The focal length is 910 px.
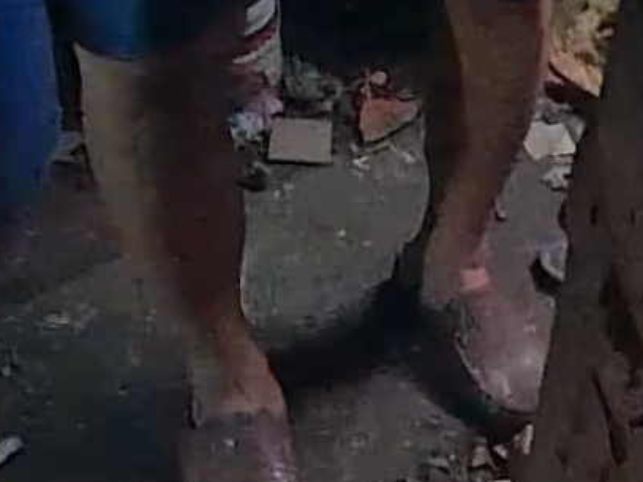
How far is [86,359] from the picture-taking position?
0.954m

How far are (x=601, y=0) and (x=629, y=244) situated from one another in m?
1.274

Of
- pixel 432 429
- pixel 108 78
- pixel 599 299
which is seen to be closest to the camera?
pixel 599 299

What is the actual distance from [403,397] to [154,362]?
277 mm

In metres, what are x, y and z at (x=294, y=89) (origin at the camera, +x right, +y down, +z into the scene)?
(-0.040, -0.224, 1.338)

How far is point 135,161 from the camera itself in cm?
68.5

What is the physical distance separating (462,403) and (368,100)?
1.828ft

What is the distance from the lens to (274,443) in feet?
2.718

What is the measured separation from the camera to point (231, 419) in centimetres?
84.0

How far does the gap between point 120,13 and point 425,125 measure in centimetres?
75.0

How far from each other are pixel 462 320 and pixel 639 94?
0.708m

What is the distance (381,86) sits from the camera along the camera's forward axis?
4.445ft

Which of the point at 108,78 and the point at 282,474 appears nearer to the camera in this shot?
the point at 108,78

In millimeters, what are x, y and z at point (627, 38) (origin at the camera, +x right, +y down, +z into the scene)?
(94, -62, 274)

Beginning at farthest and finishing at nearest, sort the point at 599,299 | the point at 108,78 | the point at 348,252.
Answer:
the point at 348,252 → the point at 108,78 → the point at 599,299

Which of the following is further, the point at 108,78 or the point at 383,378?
the point at 383,378

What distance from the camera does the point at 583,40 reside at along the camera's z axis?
143.5 cm

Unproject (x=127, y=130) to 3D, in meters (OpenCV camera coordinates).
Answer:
(-0.145, -0.083, 0.679)

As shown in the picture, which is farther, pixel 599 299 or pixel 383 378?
pixel 383 378

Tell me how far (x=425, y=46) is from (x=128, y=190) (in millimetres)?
793

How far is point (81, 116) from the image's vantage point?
2.272 ft

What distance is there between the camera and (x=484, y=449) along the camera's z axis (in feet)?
2.946

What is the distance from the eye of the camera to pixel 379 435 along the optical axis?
0.913 meters
